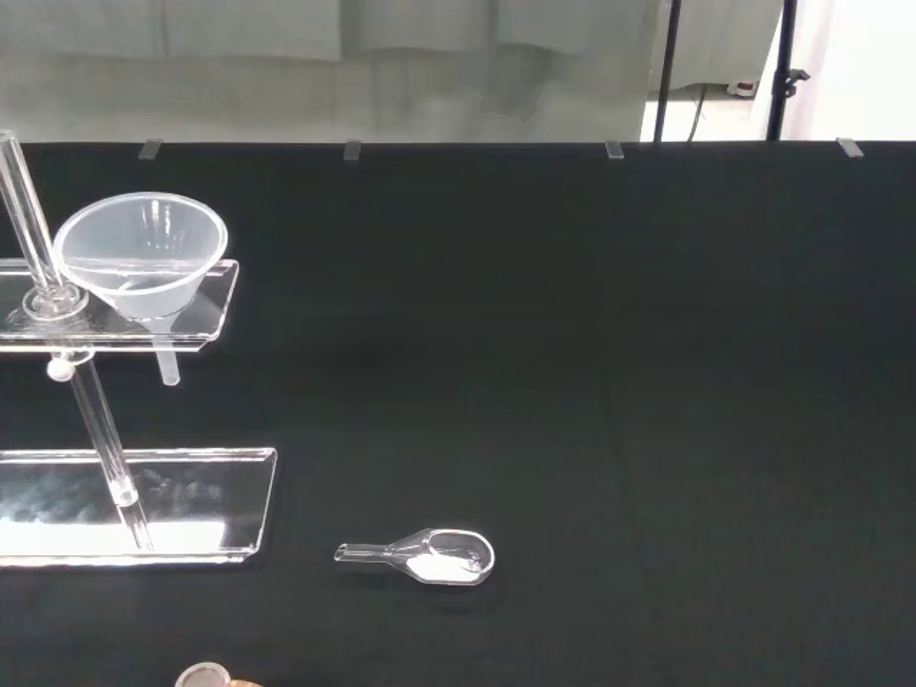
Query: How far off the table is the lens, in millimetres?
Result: 496 mm
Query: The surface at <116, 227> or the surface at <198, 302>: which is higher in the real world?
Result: the surface at <116, 227>
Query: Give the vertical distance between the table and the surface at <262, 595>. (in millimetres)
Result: 0 mm
